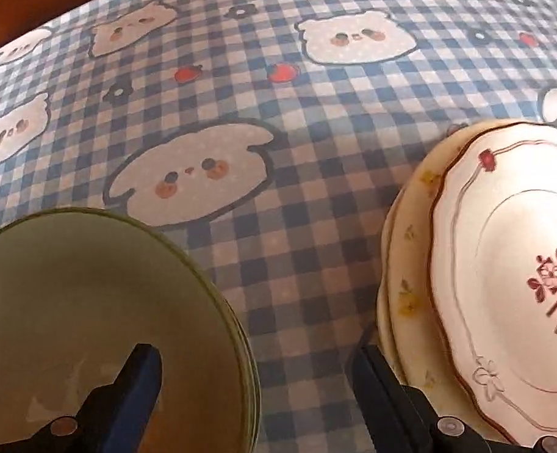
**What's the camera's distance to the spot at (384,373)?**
0.094 m

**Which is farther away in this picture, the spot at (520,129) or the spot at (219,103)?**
the spot at (219,103)

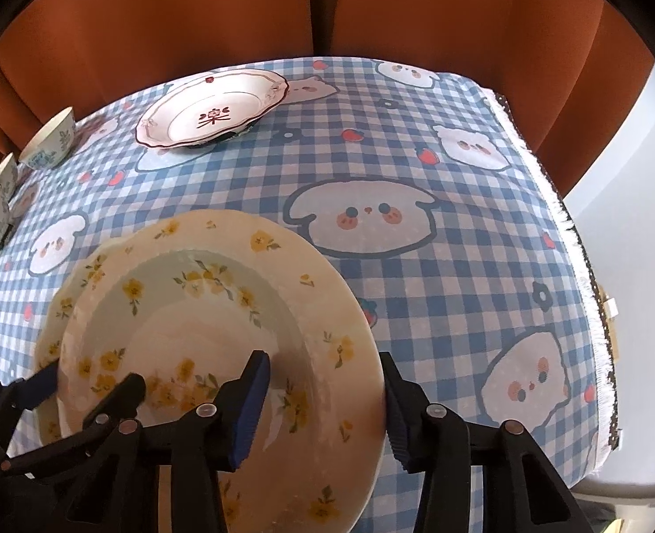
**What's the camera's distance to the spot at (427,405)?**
0.078 m

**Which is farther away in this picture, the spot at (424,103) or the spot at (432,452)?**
the spot at (424,103)

